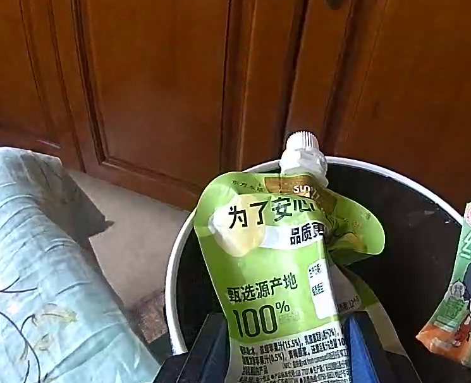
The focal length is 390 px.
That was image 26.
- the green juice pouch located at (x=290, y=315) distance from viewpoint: 11.1 centimeters
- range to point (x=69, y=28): 61.8 centimeters
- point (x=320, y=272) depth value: 11.4 centimeters
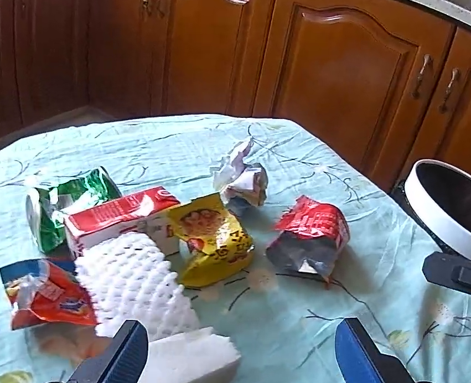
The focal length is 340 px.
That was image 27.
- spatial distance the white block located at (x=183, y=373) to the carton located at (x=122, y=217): 12.4 centimeters
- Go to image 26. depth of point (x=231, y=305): 12.1 centimeters
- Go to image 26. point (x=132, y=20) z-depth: 56.4 centimeters
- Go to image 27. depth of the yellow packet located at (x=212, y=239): 24.2 centimeters
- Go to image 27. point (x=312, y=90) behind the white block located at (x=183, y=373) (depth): 71.6 centimeters
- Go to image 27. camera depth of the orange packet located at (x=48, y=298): 17.4 centimeters
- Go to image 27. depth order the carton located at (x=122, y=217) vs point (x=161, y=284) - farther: The carton located at (x=122, y=217)
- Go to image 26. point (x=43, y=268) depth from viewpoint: 22.0 centimeters
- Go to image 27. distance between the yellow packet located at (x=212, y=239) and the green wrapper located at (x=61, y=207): 13.5 centimeters
